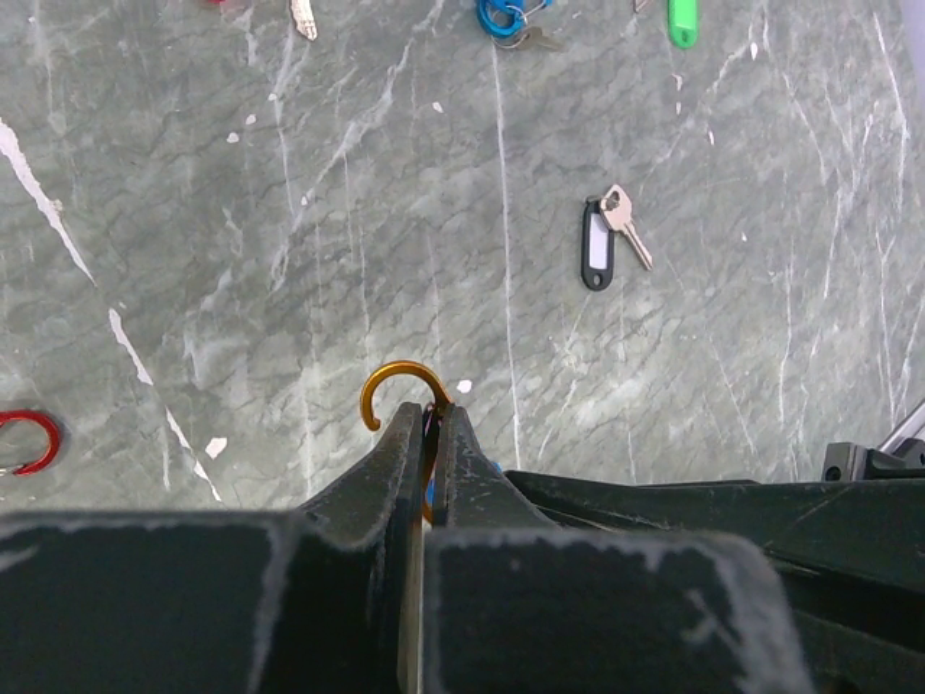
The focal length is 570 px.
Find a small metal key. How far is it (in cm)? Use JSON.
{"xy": [614, 206], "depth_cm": 30.9}
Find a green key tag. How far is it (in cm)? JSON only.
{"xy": [688, 32], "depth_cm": 33.5}
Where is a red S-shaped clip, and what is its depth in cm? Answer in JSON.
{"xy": [23, 415], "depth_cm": 18.9}
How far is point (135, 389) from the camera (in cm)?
20.8
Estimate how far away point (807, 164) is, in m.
0.396
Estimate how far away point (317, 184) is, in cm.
23.7
